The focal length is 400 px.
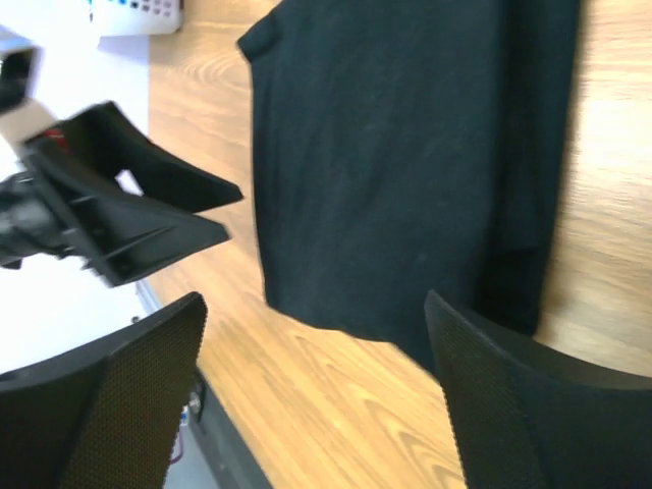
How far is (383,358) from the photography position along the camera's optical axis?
10.58 inches

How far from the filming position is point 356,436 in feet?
0.979

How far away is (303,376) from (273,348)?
0.166ft

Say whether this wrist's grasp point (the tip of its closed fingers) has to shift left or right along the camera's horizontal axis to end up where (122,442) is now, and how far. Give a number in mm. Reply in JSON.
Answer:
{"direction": "left", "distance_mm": 41}

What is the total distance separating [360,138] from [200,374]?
0.450 meters

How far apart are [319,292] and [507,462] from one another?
0.699ft

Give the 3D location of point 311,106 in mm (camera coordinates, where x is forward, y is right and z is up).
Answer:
(285, -12, 100)

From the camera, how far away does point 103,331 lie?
2.589 ft

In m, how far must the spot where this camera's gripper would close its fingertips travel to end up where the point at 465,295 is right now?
0.090

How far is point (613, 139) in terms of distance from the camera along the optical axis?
0.155 metres

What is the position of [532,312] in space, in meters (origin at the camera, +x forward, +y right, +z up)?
(0.183, 0.093, -0.030)

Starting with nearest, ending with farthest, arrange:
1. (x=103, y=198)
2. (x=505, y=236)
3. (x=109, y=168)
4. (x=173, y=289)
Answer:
(x=505, y=236)
(x=103, y=198)
(x=109, y=168)
(x=173, y=289)

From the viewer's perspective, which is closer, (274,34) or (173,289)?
(274,34)

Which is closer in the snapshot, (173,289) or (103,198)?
(103,198)

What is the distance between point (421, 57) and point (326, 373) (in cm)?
23.5

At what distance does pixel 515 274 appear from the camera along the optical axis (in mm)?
186

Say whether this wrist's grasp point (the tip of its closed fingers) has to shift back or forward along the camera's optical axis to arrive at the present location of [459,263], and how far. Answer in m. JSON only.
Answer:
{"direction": "forward", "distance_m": 0.051}

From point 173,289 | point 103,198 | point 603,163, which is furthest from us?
point 173,289

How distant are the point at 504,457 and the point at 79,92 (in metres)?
0.723

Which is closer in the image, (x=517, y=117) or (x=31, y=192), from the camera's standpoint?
(x=517, y=117)

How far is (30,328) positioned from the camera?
2.376 ft

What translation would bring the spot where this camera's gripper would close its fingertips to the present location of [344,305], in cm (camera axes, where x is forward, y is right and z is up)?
(11.7, 1.6, -1.9)

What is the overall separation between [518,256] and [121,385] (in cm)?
16.6

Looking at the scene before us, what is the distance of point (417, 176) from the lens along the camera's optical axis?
0.720 ft

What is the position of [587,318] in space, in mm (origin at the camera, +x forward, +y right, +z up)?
(168, 109, -30)

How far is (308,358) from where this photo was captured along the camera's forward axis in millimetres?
341

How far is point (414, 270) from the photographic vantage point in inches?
8.76
